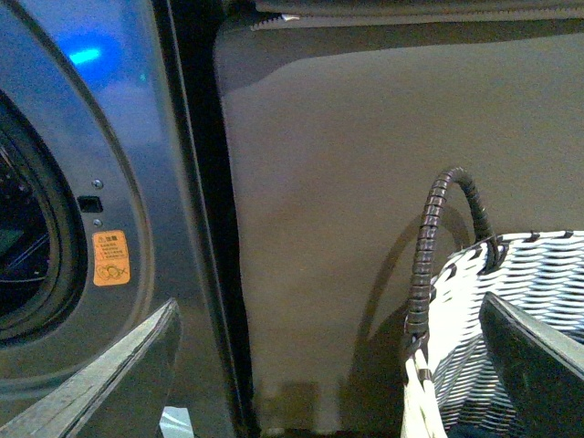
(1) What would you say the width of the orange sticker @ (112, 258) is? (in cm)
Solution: 3.3 cm
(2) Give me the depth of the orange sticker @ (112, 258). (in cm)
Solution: 32.6 cm
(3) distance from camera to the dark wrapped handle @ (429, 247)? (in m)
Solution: 0.193 m
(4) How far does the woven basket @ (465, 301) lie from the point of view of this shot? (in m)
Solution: 0.292 m
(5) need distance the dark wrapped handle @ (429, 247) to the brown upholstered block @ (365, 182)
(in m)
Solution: 0.115 m
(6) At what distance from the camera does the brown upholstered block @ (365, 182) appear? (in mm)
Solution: 298 mm
